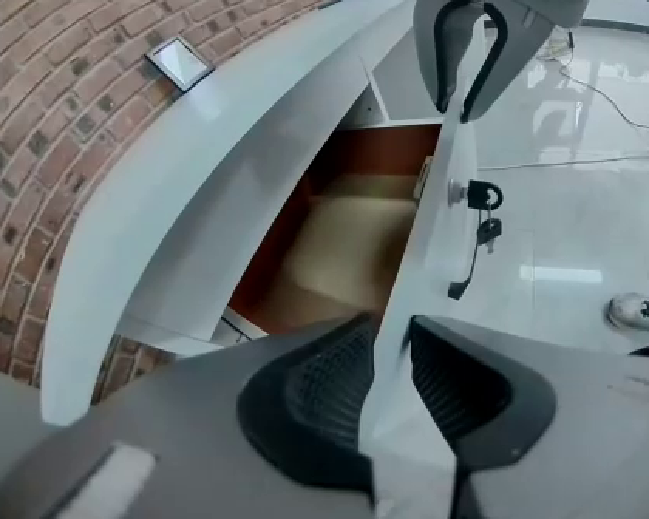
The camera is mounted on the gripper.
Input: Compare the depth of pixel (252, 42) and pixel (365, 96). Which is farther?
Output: Pixel (252, 42).
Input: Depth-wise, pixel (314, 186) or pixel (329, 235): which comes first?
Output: Pixel (329, 235).
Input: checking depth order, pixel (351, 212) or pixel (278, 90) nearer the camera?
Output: Pixel (278, 90).
